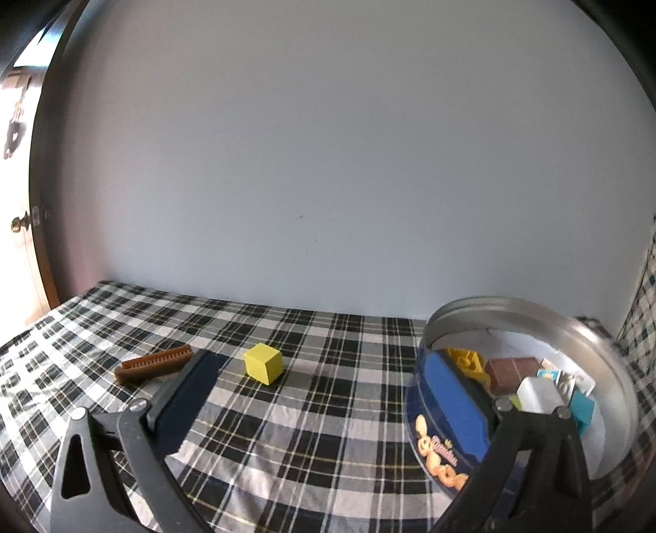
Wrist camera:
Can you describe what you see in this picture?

Your open black gripper is over a black and white plaid cloth with a yellow block, a brown ridged bar and a round metal tin of assorted items on it, with a plain grey wall behind and a door at the left.

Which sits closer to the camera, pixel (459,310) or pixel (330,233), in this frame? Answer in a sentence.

Of pixel (459,310) and pixel (330,233), the one in front from the camera's view is pixel (459,310).

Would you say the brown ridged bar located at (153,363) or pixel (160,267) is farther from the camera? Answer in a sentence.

Of the brown ridged bar located at (153,363) and pixel (160,267), the more remote from the camera is pixel (160,267).

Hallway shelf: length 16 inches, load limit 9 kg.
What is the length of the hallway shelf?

16 inches

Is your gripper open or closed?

Open

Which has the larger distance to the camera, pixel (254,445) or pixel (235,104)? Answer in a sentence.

When pixel (254,445) and pixel (235,104) are compared by camera distance, the farther is pixel (235,104).

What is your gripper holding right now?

Nothing

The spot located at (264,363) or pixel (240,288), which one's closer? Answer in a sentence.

In this photo, of pixel (240,288) and the spot located at (264,363), the one closer to the camera is the spot located at (264,363).

